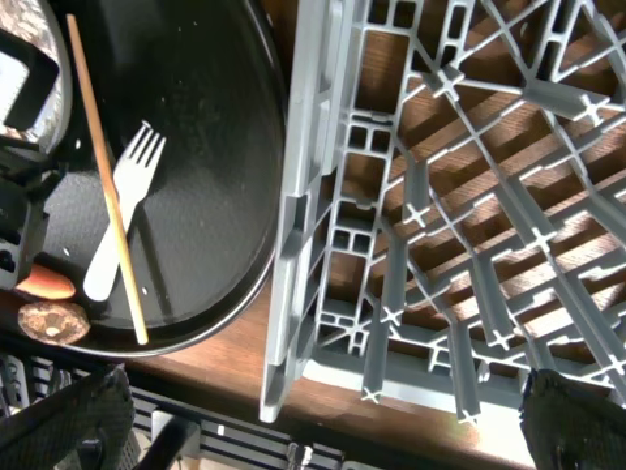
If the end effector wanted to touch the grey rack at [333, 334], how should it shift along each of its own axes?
0.3 centimeters right, 12.5 centimeters down and 18.0 centimeters forward
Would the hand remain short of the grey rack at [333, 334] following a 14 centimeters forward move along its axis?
Yes
